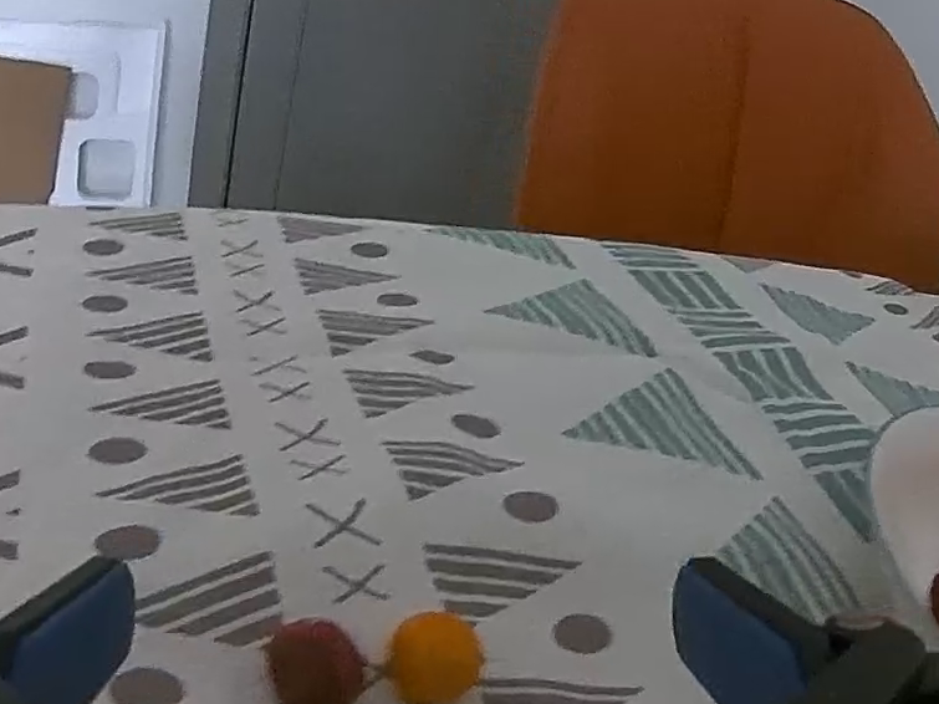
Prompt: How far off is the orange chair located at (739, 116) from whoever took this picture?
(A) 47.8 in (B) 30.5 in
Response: B

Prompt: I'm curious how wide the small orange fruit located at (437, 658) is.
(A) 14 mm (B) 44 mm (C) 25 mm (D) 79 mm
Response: C

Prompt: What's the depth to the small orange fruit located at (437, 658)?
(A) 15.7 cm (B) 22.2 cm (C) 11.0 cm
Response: B

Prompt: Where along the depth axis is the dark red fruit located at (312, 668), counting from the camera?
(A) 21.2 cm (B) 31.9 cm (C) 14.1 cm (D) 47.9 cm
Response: A

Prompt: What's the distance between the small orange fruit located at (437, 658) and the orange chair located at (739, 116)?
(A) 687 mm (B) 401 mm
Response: A

